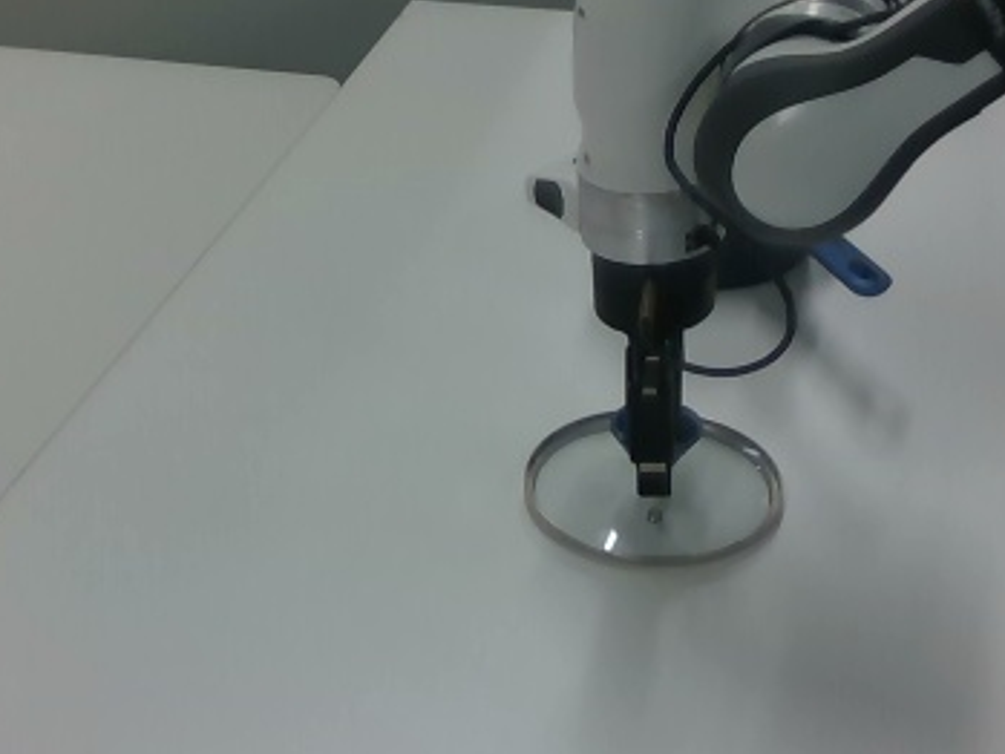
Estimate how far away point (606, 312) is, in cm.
107.6
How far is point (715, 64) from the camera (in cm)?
96.7
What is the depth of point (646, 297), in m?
1.050
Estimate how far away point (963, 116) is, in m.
0.859
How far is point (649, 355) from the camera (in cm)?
107.3
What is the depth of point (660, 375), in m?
1.078
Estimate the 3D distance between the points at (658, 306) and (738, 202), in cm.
15.4
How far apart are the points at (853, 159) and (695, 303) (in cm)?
19.7
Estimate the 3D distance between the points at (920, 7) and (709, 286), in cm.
24.7
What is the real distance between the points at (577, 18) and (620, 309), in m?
0.181
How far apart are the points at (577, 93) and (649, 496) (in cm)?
27.2
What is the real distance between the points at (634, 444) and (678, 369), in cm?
5.6
